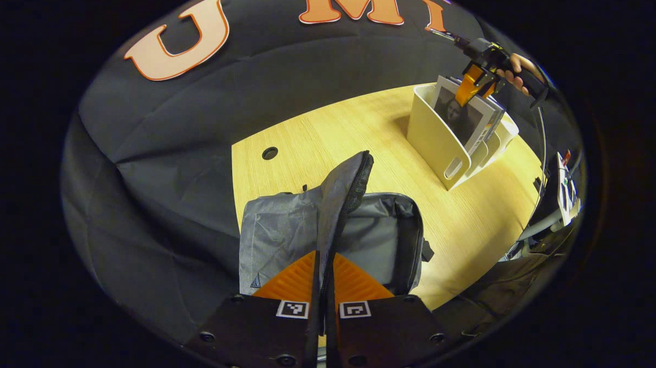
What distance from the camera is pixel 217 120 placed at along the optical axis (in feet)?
1.510

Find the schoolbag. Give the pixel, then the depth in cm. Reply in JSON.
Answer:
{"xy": [299, 229], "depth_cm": 35.0}

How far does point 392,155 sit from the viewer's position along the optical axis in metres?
0.472

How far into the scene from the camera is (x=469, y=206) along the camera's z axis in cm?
36.0

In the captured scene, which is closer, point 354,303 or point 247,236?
point 354,303

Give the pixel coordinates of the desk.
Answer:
(479,218)

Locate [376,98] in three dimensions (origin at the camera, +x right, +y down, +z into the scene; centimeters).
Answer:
(20.1, -39.1, 61.3)

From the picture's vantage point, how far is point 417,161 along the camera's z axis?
451 millimetres

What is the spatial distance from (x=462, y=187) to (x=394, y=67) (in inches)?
21.77

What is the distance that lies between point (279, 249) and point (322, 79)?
22.88 inches

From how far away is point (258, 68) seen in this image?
0.363m

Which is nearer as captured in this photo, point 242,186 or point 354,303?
point 354,303

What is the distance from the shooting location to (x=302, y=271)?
0.105 meters

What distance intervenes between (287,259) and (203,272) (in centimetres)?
51.8

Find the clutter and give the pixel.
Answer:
[565, 194]

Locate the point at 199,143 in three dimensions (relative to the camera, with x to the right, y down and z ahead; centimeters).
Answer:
(-46.6, -17.2, 49.6)

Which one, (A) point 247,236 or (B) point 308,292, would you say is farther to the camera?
(A) point 247,236

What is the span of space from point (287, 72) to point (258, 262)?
58.2 centimetres

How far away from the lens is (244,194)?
480mm

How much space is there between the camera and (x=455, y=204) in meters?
0.371
